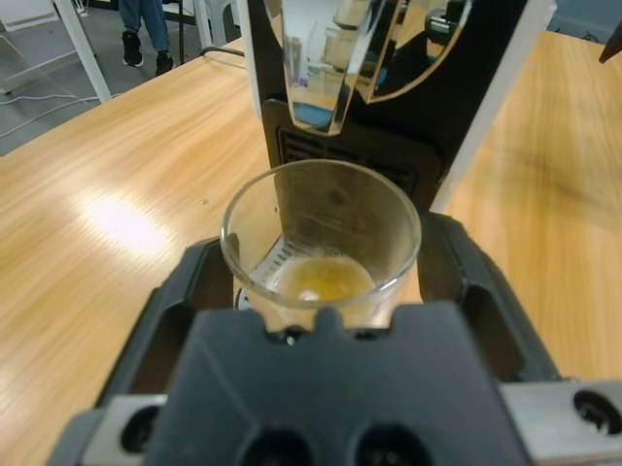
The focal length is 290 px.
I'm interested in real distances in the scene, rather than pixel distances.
1. So how far is the point at (303, 19) from the point at (181, 220)?
Roughly 8.2 inches
2. How much distance lies between the point at (535, 29) and the point at (5, 177), point to point?
Roughly 16.1 inches
3. Checking: how far is the point at (5, 177) from my camera right now?
Roughly 10.5 inches
4. Report the depth value at the point at (535, 29).
Roughly 3.2 inches
5. Depth of the point at (470, 55) from the viewer?
Roughly 3.5 inches
